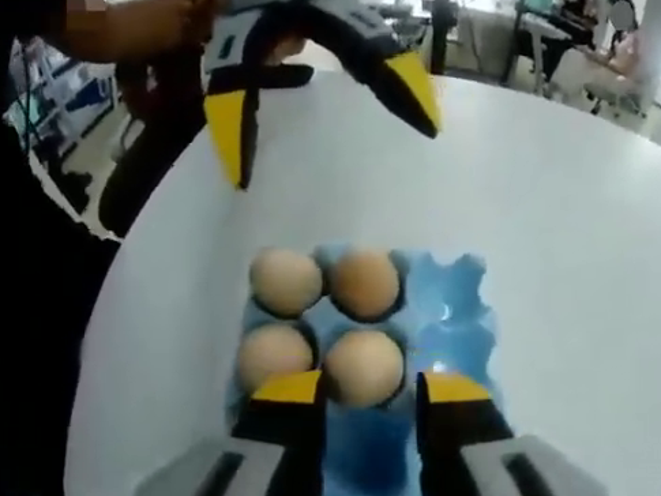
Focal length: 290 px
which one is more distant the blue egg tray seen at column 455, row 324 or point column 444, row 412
the blue egg tray seen at column 455, row 324
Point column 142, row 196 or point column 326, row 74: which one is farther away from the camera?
point column 326, row 74
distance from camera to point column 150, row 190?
around 24.9 cm
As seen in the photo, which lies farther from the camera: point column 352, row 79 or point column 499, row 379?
point column 352, row 79
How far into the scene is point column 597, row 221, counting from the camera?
around 16.4 cm
